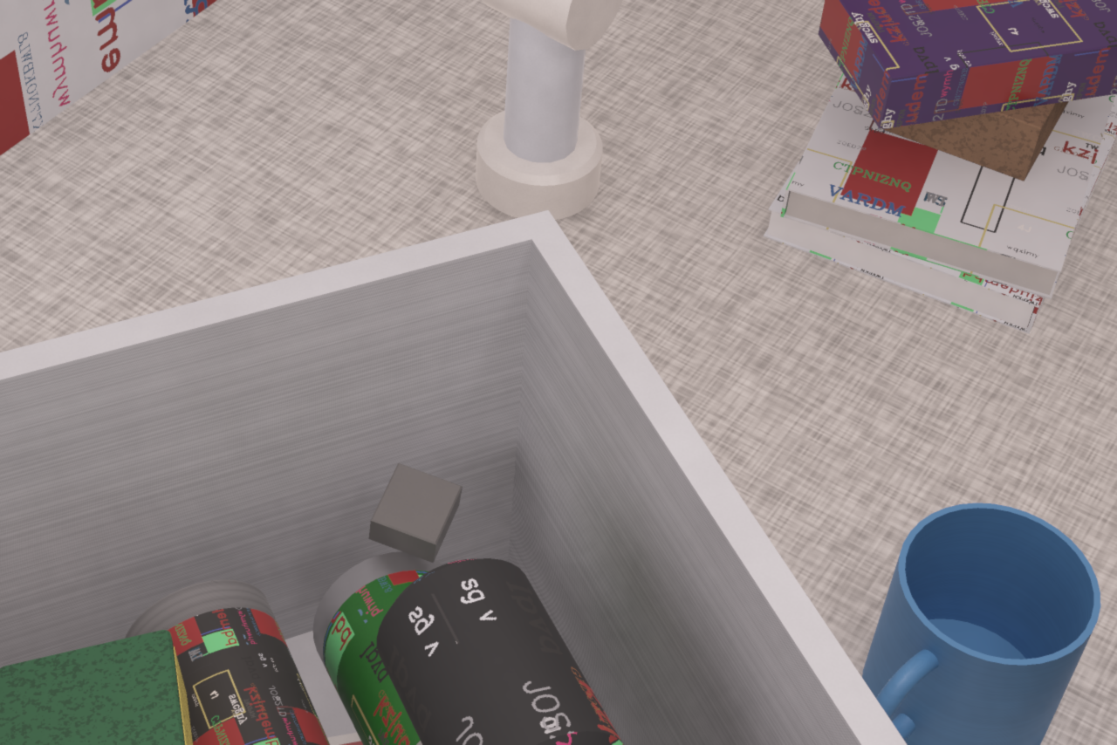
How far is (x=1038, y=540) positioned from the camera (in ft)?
2.80

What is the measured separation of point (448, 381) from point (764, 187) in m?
0.39

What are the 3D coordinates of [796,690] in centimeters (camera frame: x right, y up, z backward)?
(8.1, -10.9, -64.2)

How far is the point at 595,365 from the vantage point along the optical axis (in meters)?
0.73

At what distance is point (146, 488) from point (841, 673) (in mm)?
303

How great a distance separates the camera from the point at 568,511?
31.99 inches

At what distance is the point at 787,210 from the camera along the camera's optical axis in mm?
1081

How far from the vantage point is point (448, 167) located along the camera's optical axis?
44.43 inches

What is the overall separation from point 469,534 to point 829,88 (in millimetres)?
464

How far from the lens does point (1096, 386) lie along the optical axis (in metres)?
1.04

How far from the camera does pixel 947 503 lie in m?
0.97

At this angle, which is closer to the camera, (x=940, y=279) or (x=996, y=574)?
(x=996, y=574)

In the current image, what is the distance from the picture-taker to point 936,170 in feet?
3.57

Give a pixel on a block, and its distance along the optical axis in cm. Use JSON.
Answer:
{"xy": [414, 512], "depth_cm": 78.8}

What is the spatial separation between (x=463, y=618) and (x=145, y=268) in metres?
0.47

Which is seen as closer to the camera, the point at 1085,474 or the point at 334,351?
the point at 334,351

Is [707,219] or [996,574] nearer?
[996,574]

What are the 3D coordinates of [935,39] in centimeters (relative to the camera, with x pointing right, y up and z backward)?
(21.0, 18.5, -104.6)
